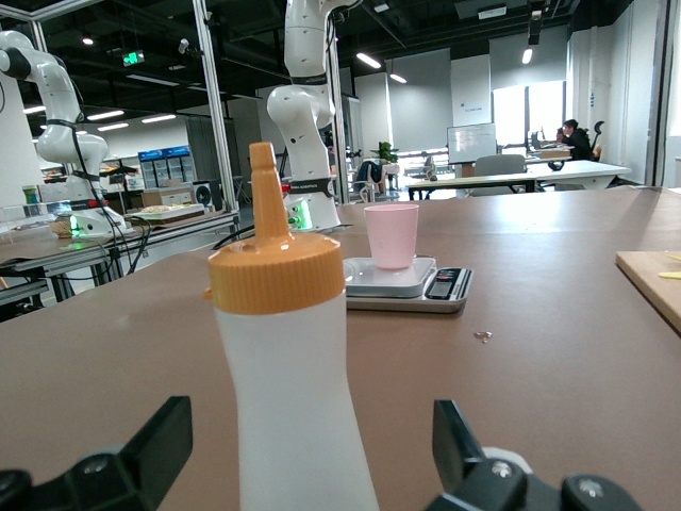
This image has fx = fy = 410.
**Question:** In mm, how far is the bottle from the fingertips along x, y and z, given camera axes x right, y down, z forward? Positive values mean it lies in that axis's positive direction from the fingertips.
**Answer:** (-12, -51, -22)

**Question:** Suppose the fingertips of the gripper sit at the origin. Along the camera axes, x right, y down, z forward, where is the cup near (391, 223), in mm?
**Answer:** (74, -105, 380)

